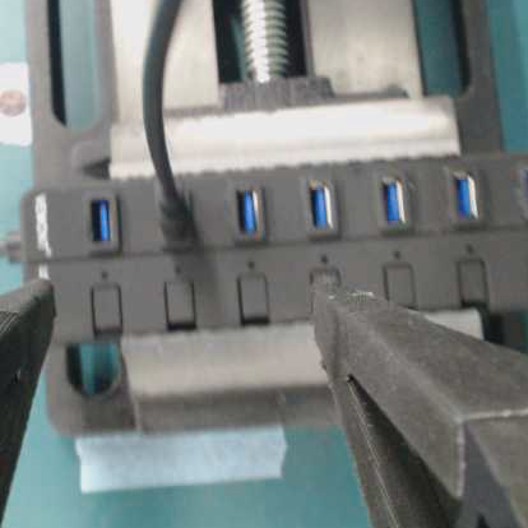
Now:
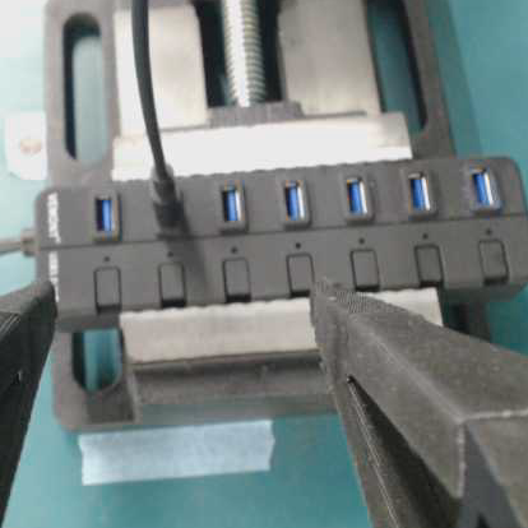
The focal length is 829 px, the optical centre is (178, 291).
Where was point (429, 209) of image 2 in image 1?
[476, 217]
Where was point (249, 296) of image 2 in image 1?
[267, 319]
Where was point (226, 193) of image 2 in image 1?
[242, 196]
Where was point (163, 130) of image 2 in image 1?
[169, 115]
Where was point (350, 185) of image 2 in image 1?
[386, 187]
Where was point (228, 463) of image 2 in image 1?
[237, 470]
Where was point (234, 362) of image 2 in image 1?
[249, 394]
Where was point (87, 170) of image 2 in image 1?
[79, 138]
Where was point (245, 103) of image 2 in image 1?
[264, 78]
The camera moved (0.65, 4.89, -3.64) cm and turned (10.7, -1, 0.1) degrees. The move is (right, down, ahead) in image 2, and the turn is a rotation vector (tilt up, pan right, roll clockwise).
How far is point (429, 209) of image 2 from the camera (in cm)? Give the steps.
Match in image 1: (476, 217)
Lens distortion: small
With the camera's turn undone = (476, 217) rotated by (-10.7, 1, -0.1) degrees = (493, 372)
Shift in y = 372 - 209 = 163 px
Pixels from centre = 372 - 291 = 81 px
Depth = (focal length * move down - pixels from centre * move ahead) / shift = (829 * 4.89 - 81 * (-3.64)) / 163 = (4053.81 - (-294.84)) / 163 = 4348.65 / 163 = 26.7 cm
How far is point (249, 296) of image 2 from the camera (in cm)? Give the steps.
Match in image 1: (267, 319)
Lens distortion: small
With the camera's turn undone = (267, 319) rotated by (-10.7, 1, -0.1) degrees = (284, 477)
Shift in y = 477 - 296 = 181 px
Pixels from centre = 477 - 291 = 186 px
Depth = (focal length * move down - pixels from centre * move ahead) / shift = (829 * 4.89 - 186 * (-3.64)) / 181 = (4053.81 - (-677.04)) / 181 = 4730.85 / 181 = 26.1 cm
